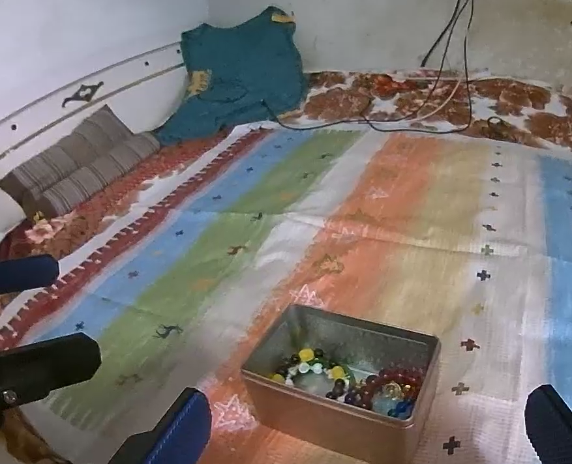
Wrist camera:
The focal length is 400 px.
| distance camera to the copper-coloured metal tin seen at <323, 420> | 27 centimetres. |
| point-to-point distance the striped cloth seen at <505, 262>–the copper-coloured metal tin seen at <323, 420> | 32 centimetres. |
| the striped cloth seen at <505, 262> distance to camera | 45 centimetres. |
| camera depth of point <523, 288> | 40 centimetres. |
